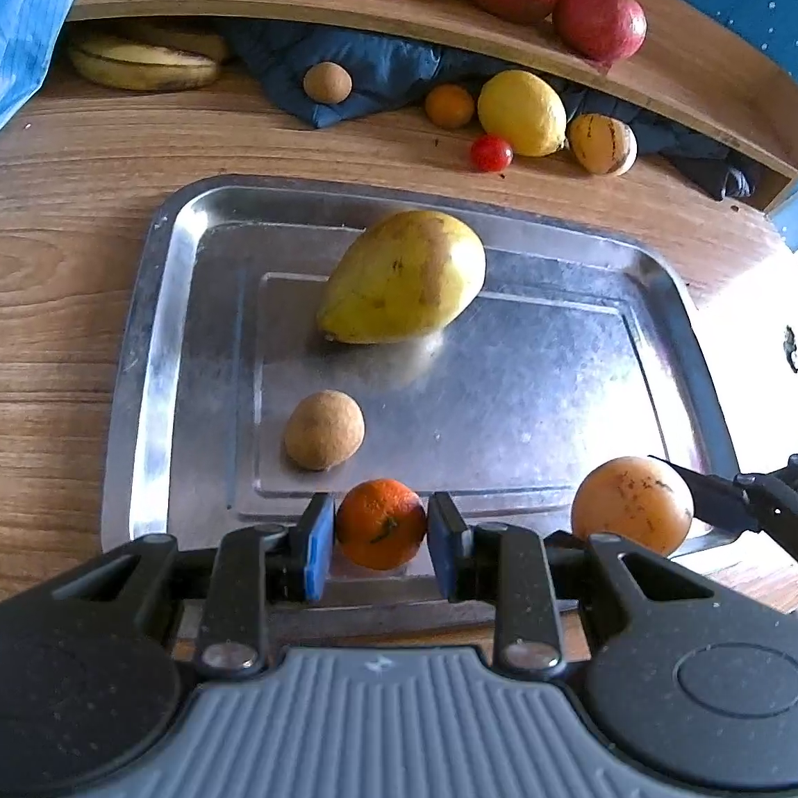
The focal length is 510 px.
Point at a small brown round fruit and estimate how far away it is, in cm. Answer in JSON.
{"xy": [324, 430], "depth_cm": 17.8}
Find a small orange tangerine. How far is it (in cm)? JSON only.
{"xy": [380, 524], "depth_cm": 13.5}
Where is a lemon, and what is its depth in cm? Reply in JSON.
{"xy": [522, 112], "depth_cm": 28.8}
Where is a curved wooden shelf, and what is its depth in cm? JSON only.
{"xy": [446, 26], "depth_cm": 27.1}
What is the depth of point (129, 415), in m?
0.17
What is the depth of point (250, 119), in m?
0.28
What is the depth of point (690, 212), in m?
0.36
